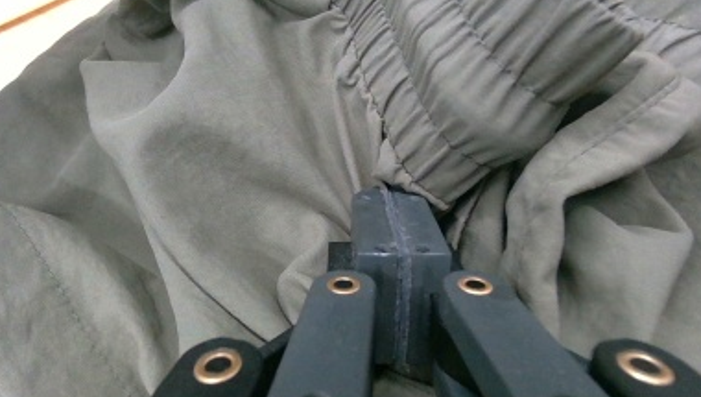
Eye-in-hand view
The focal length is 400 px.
1. What's the camera depth reading for the fabric seen at (237, 141), in centimeters? Number only.
11.4
2. Which of the surface at (526, 67) or the surface at (342, 13) is the shorter distance from the camera?
surface at (526, 67)
3. Judge whether the surface at (340, 89) lies more than 7 cm away from the camera. Yes or no?
yes
4. quick q: the surface at (497, 200) under 4.7 cm from the cam? Yes or no?
no
5. How far away does the surface at (652, 246) sit from the point where this was shot, in centimeters? Number only.
9.4
